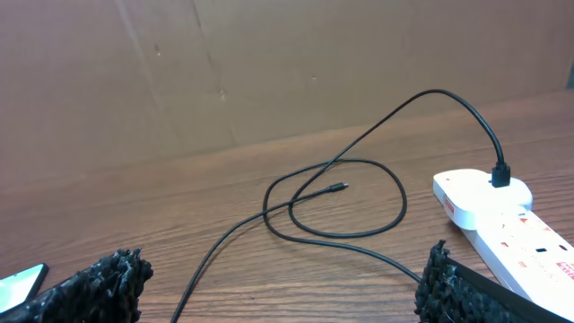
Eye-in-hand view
Q: Splitting the image down the middle and listing items per half, on which half's list, left or right, does the white socket strip appear?
A. left
B. right
A: B
Q: Should the gripper head right in the camera's view if it wants to get sideways closer to the white socket strip?
A. yes
B. no
A: A
Q: Which of the black plug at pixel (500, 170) or the white socket strip would a wiper moving downward from the image's top border reach sooner?
A. the white socket strip
B. the black plug
A: B
